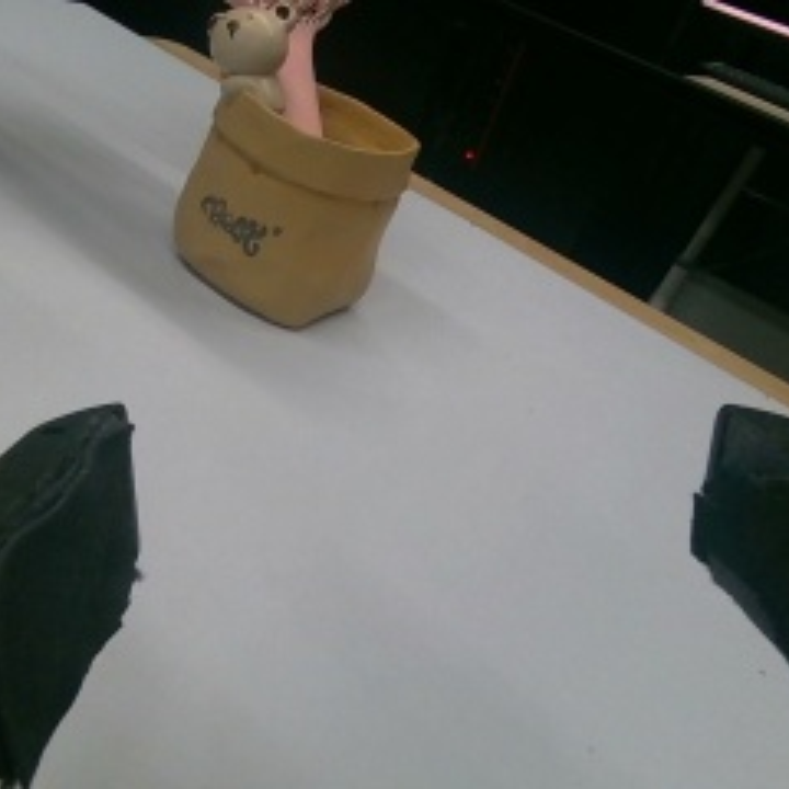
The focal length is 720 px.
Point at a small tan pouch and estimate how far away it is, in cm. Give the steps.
Position in the image: (287, 198)
Edge pixels: (194, 161), (379, 237)
Span in the image = sqrt((379 - 194)**2 + (237 - 161)**2) = 200 px
Physical span ~ 7.7 cm
Depth = focal length * physical span / span in the image = 720 * 7.7 / 200 = 27.7 cm
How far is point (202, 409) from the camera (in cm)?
23.2
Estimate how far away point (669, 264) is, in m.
1.609
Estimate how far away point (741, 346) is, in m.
1.616
